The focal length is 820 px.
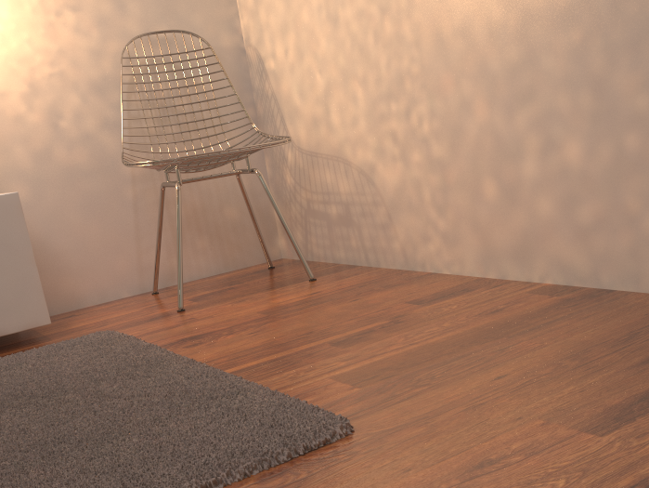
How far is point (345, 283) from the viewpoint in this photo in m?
2.59

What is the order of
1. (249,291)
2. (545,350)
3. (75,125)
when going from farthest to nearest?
1. (75,125)
2. (249,291)
3. (545,350)

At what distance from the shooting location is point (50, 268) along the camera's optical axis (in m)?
2.88

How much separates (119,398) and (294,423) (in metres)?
0.49

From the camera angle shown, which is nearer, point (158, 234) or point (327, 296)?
point (327, 296)

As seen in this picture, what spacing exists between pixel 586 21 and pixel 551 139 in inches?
11.3

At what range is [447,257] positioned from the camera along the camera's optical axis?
2.46 meters

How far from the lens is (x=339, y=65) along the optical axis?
2.74 metres

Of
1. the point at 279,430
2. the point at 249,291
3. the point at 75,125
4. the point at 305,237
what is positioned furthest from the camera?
the point at 305,237

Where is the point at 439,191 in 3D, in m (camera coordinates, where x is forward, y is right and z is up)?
(2.43, 0.34, 0.15)

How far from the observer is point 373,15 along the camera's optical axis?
253 centimetres

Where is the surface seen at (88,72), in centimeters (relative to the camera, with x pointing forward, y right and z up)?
(294, -81, 58)

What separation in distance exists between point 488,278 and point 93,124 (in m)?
1.51

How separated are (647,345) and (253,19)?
2.12 m

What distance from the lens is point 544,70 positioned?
201cm

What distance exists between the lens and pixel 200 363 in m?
1.83

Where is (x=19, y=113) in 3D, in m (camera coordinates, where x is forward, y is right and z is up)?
(2.83, -1.01, 0.43)

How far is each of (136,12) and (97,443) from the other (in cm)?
202

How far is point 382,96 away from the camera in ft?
8.44

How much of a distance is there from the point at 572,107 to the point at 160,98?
155cm

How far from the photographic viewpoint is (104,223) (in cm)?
298

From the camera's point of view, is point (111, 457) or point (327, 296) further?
point (327, 296)

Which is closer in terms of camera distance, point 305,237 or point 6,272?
point 6,272
